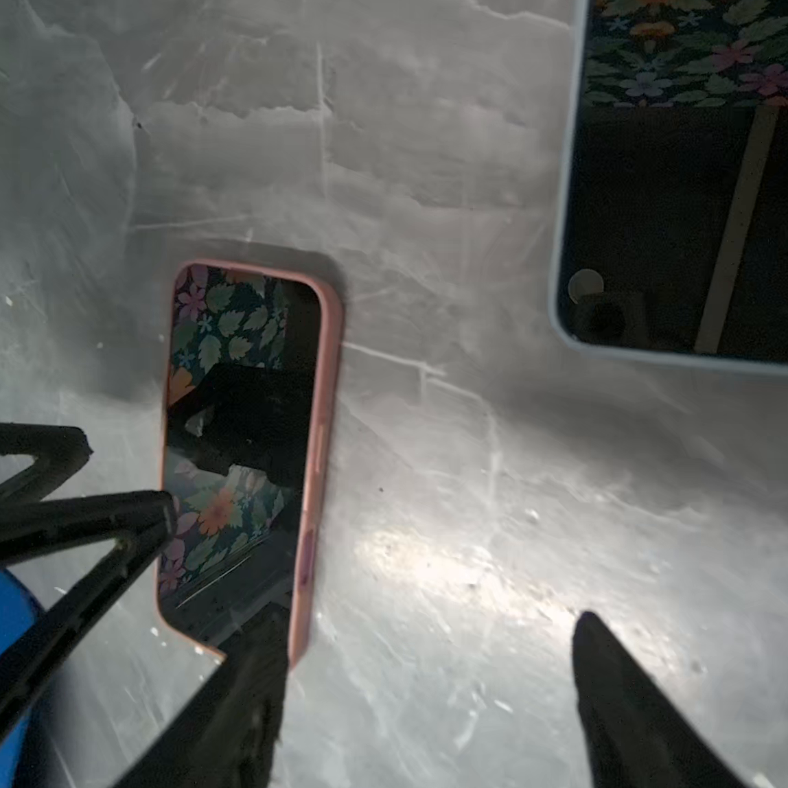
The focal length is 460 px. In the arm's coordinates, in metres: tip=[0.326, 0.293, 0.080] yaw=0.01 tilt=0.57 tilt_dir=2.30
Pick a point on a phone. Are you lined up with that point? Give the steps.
Phone: pixel (241, 445)
Where the gripper would land: (493, 524)
Error right in the image ≈ -0.100 m
Error up in the image ≈ 0.020 m
Image right, in the arm's axes = (cos(yaw), sin(yaw)) = (cos(0.01), sin(0.01)) = (1.000, 0.010)
Image up, in the arm's axes = (-sin(yaw), cos(yaw)) = (-0.010, 1.000)
Move = error right × image right + error up × image up = -0.100 × (1.000, 0.010) + 0.020 × (-0.010, 1.000) = (-0.100, 0.019) m
Target = tip + move = (0.326, 0.293) + (-0.100, 0.019) = (0.226, 0.312) m
Distance to move = √((-0.100)² + 0.019²) = 0.102 m
Lined up (within 0.02 m)? 0.102 ≥ 0.02, so no
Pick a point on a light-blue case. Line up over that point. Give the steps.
Light-blue case: pixel (734, 188)
Where the gripper would land: (493, 524)
Error right in the image ≈ 0.064 m
Error up in the image ≈ 0.094 m
Image right, in the arm's axes = (cos(yaw), sin(yaw)) = (cos(0.01), sin(0.01)) = (1.000, 0.010)
Image up, in the arm's axes = (-sin(yaw), cos(yaw)) = (-0.010, 1.000)
Move = error right × image right + error up × image up = 0.064 × (1.000, 0.010) + 0.094 × (-0.010, 1.000) = (0.063, 0.095) m
Target = tip + move = (0.326, 0.293) + (0.063, 0.095) = (0.389, 0.388) m
Distance to move = √(0.063² + 0.095²) = 0.114 m
Lined up to begin with (within 0.02 m)? 0.114 ≥ 0.02, so no
